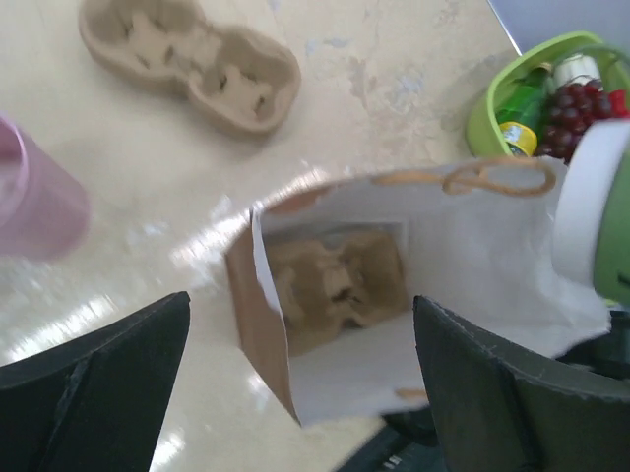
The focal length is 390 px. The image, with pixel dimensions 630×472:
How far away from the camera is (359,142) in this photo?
0.510 meters

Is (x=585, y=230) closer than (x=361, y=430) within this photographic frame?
Yes

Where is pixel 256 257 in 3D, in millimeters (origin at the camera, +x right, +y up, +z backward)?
(-31, -9, -183)

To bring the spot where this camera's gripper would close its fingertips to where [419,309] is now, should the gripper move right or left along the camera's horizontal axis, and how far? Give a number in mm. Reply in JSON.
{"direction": "right", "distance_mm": 44}

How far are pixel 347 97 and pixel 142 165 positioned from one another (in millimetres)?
273

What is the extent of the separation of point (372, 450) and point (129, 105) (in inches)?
19.46

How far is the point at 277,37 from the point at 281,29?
1.3 cm

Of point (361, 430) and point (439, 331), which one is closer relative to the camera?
point (439, 331)

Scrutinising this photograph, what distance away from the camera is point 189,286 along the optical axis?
0.422 meters

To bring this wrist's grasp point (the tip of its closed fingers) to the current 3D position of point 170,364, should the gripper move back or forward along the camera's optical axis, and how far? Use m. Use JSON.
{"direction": "back", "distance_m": 0.019}

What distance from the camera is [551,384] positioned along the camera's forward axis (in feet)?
0.219

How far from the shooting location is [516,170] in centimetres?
24.9

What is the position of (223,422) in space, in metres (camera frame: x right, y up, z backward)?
(-0.106, -0.200, -0.416)

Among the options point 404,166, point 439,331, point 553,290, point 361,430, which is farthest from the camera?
point 404,166

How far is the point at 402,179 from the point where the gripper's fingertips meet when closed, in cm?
9.9

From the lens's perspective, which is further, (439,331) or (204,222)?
(204,222)

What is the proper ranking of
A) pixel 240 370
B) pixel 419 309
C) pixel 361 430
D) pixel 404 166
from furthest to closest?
pixel 404 166 → pixel 361 430 → pixel 240 370 → pixel 419 309

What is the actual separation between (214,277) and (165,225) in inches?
3.08

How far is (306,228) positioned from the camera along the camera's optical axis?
1.329 feet

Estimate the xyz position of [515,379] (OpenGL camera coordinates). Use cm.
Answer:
(3.7, -2.7, -7.3)

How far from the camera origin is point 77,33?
419mm

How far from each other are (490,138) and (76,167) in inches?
19.42

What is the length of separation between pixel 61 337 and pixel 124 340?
1.171ft

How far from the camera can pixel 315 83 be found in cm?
50.0

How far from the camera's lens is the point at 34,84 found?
15.77 inches

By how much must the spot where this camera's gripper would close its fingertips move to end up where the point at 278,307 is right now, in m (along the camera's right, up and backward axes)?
(-0.012, -0.007, -0.031)

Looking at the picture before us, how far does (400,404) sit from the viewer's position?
0.646 feet
